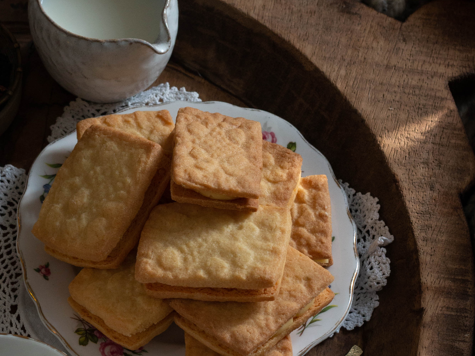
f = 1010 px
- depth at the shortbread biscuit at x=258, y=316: 46.2 cm
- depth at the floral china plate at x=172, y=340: 49.0 cm
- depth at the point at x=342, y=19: 58.4 cm
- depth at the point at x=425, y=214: 52.2 cm
